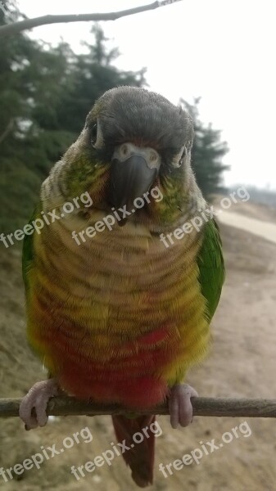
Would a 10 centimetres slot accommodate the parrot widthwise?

Yes.

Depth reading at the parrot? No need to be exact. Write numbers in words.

Twenty-seven centimetres.

